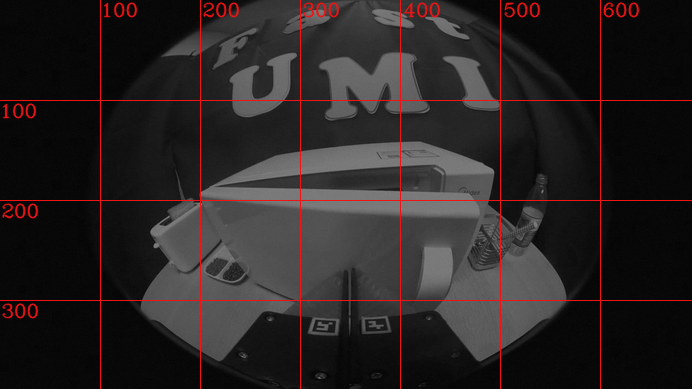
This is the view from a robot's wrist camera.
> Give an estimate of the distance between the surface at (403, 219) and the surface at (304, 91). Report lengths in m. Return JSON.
{"answer_m": 0.606}
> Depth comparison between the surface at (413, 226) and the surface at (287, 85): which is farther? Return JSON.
{"answer": "surface at (287, 85)"}
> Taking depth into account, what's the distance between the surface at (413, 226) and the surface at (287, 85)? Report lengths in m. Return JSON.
{"answer_m": 0.662}
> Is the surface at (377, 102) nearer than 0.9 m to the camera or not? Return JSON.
{"answer": true}
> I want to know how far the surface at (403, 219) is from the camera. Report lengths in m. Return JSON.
{"answer_m": 0.110}
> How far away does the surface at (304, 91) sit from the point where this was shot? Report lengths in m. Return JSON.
{"answer_m": 0.477}
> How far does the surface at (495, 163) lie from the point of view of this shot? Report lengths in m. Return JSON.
{"answer_m": 0.454}
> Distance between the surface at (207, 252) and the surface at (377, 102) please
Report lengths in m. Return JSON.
{"answer_m": 0.760}
